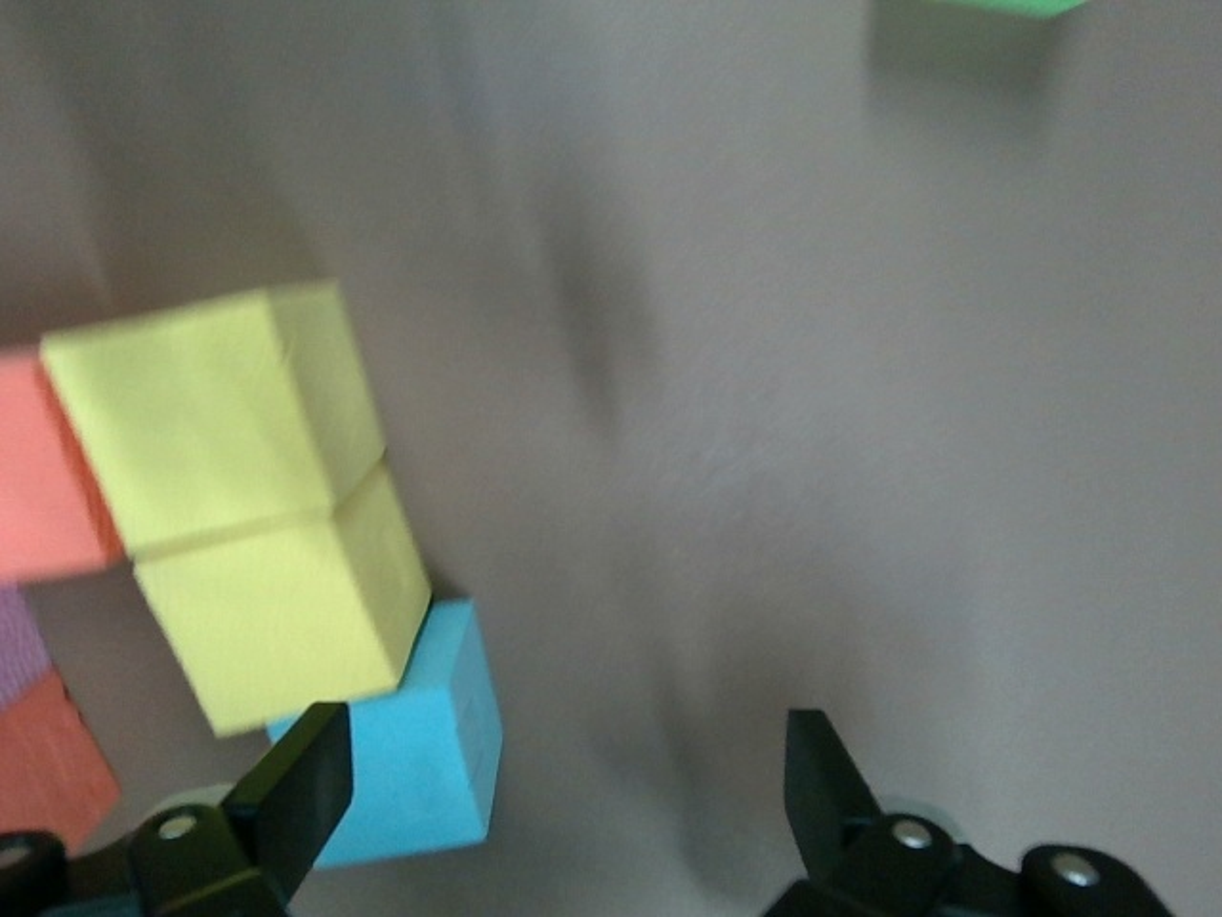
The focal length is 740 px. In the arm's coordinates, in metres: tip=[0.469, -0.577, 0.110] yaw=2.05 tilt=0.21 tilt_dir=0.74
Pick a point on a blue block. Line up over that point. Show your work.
Blue block: at (426, 740)
Spot straight below the gripper: (571, 543)
Offset right in the image ≈ -0.047 m
Offset up in the image ≈ -0.043 m
Image right, in the arm's axes = (cos(yaw), sin(yaw)) = (cos(2.05), sin(2.05)) = (-0.461, 0.887)
Image up, in the arm's axes = (-sin(yaw), cos(yaw)) = (-0.887, -0.461)
Move = offset right * image right + offset up * image up = -0.047 * (-0.461, 0.887) + (-0.043) * (-0.887, -0.461) = (0.060, -0.022) m
Target = tip + move = (0.469, -0.577) + (0.060, -0.022) = (0.529, -0.599) m
Distance to move = sqrt(0.060^2 + (-0.022)^2) = 0.064 m
Lined up before moving (within 0.02 m)? 0.064 >= 0.02, so no
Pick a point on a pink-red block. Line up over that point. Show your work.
Pink-red block: at (58, 530)
Spot straight below the gripper: (571, 543)
Offset right in the image ≈ -0.142 m
Offset up in the image ≈ 0.033 m
Image right, in the arm's axes = (cos(yaw), sin(yaw)) = (cos(2.05), sin(2.05)) = (-0.461, 0.887)
Image up, in the arm's axes = (-sin(yaw), cos(yaw)) = (-0.887, -0.461)
Move = offset right * image right + offset up * image up = -0.142 * (-0.461, 0.887) + 0.033 * (-0.887, -0.461) = (0.036, -0.141) m
Target = tip + move = (0.469, -0.577) + (0.036, -0.141) = (0.505, -0.718) m
Distance to move = sqrt(0.036^2 + (-0.141)^2) = 0.146 m
Lined up before moving (within 0.02 m)? 0.146 >= 0.02, so no
